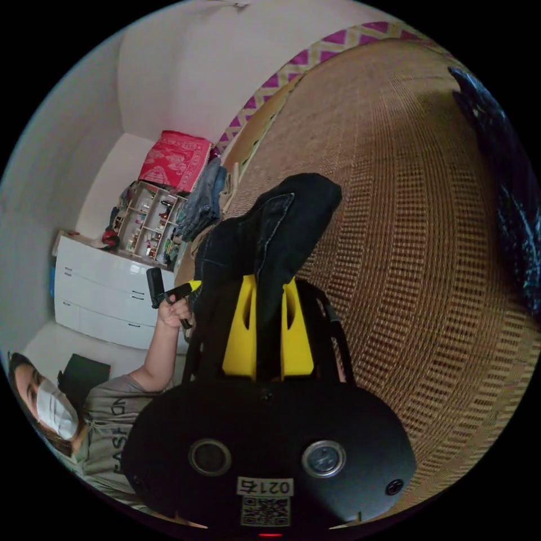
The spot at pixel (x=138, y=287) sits 180.5 cm from the camera.
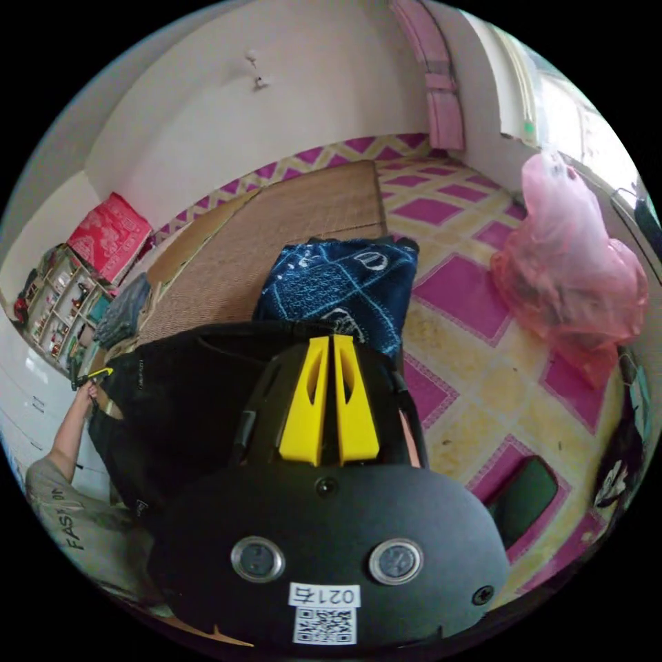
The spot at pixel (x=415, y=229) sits 45.8 cm from the camera.
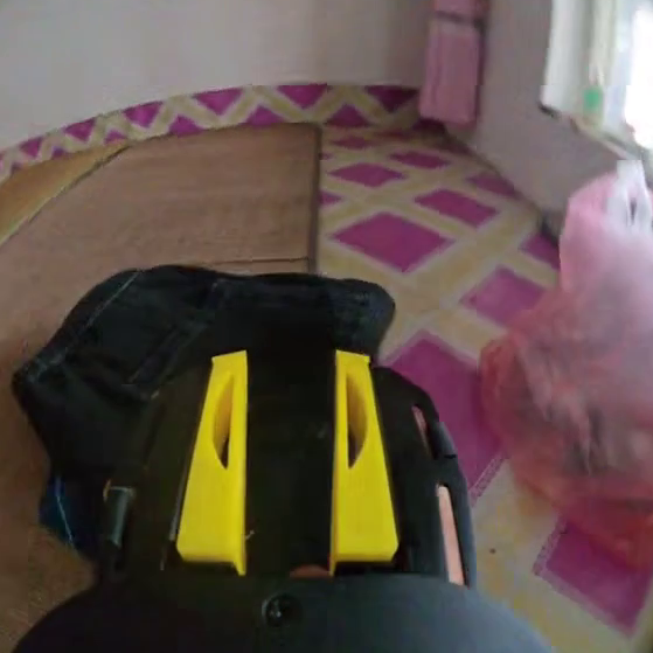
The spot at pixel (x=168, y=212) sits 70.7 cm from the camera.
